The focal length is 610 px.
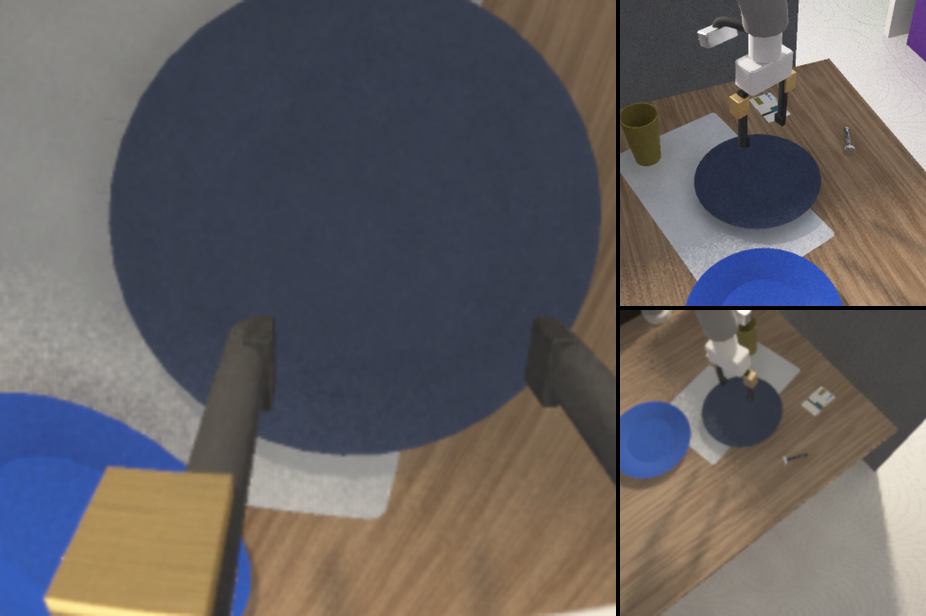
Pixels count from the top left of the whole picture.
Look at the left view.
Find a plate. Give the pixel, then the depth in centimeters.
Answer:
(357,207), 27.3 centimeters

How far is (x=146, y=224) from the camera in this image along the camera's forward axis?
26.9 cm

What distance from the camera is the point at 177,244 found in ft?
0.904

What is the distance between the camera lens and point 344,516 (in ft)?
1.116

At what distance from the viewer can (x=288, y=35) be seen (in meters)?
0.239

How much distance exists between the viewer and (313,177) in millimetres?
269

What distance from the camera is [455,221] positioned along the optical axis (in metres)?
0.274
